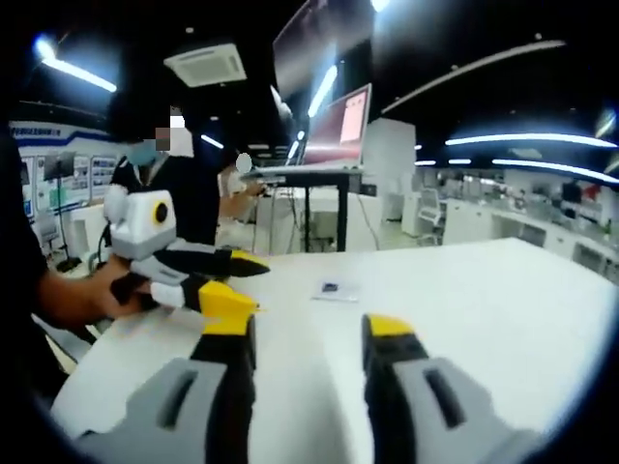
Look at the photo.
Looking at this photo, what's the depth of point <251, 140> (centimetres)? The depth is 511.2 cm.
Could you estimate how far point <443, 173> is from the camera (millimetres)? 4456 mm from the camera.
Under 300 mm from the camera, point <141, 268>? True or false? true
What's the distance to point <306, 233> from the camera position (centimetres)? Close to 159.2 cm.
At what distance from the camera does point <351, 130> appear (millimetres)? About 504 mm.
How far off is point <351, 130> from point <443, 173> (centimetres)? Close to 541.8 cm.
